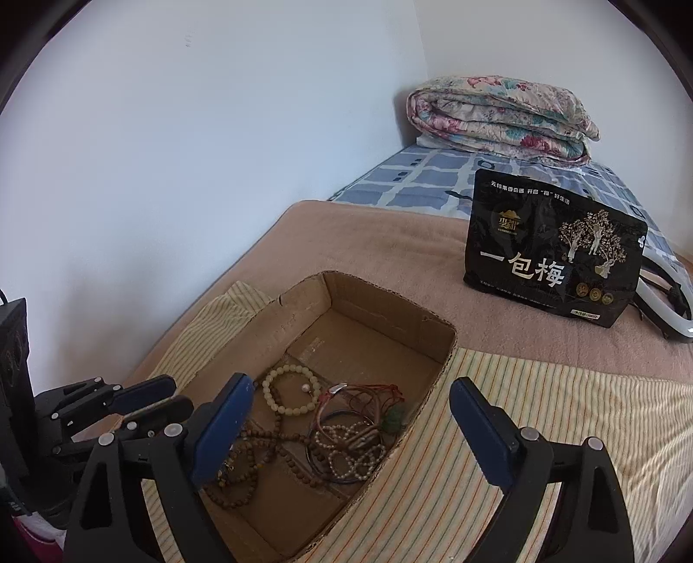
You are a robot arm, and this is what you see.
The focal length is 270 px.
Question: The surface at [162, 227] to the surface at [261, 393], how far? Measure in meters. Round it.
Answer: That's roughly 0.30 meters.

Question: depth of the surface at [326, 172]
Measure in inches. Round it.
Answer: Approximately 24 inches.

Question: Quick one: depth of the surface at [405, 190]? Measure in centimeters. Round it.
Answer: I'd say 59 centimeters.

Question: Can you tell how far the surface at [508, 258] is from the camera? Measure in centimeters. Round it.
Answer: About 26 centimeters.

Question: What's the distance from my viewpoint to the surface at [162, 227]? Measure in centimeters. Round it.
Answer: It's 33 centimeters away.

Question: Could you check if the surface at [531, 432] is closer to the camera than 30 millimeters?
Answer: nope

